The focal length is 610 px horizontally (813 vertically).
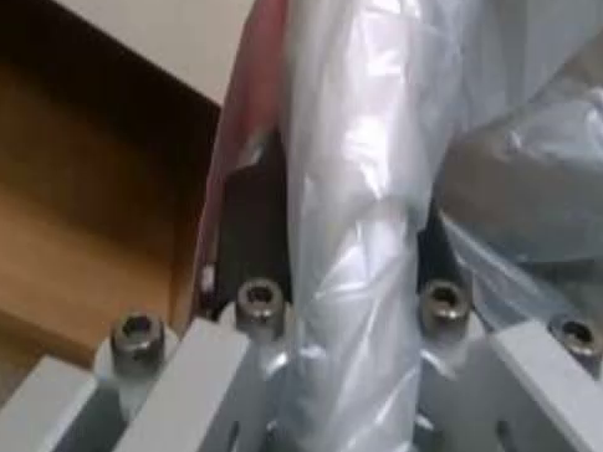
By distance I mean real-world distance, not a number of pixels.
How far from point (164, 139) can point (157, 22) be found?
346 mm

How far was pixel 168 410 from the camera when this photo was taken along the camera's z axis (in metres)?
0.078

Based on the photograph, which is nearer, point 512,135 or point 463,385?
point 463,385

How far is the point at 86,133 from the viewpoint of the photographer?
0.579 m

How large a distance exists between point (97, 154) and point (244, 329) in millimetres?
514

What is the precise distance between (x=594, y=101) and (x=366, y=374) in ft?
0.368

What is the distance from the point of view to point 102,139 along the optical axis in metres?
0.588

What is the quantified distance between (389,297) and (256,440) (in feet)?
0.088

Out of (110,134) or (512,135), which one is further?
(110,134)

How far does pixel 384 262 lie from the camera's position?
0.328ft

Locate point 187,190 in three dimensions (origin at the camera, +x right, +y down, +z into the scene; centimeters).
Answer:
(-11.2, -2.7, 58.7)

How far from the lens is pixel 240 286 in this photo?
107 millimetres

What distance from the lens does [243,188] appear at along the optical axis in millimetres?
124

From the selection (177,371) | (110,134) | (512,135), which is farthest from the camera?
(110,134)

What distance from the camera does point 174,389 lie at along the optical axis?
8.1 centimetres

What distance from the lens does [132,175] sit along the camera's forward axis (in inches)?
23.17

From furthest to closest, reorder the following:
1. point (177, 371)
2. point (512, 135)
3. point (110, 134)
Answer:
point (110, 134), point (512, 135), point (177, 371)

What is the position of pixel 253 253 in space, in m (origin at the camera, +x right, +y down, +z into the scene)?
(-0.009, 0.004, 0.113)

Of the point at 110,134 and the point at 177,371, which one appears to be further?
the point at 110,134

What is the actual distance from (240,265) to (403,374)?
3.2 cm

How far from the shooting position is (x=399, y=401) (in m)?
0.097

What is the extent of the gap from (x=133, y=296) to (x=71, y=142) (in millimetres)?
137

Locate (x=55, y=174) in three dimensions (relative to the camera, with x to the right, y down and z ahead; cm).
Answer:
(-22.2, -3.5, 53.1)
